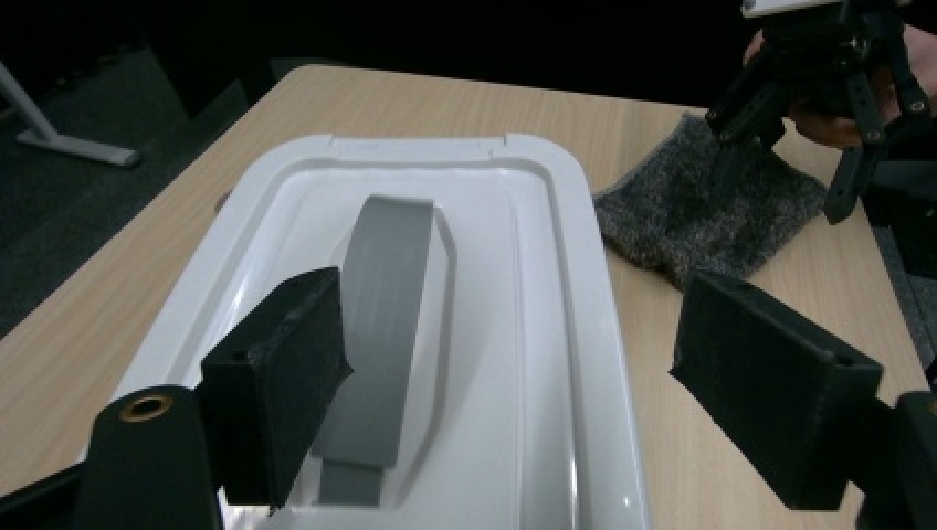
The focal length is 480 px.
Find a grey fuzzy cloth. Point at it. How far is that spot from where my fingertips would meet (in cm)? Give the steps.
Where the fingertips would meet: at (509, 296), depth ≈ 11.4 cm
Grey fuzzy cloth: at (668, 228), depth ≈ 35.3 cm
Forward = object depth − fingertip depth = 35.3 − 11.4 = 23.9 cm
Right of the fingertips ≈ 13.8 cm
Down from the fingertips ≈ -3.5 cm
Straight-line distance = √(forward² + right² + down²) = √(23.9² + 13.8² + (-3.5)²) = 27.8 cm
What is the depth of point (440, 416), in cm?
15.1
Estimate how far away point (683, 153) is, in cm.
40.8
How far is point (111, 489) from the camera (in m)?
0.049
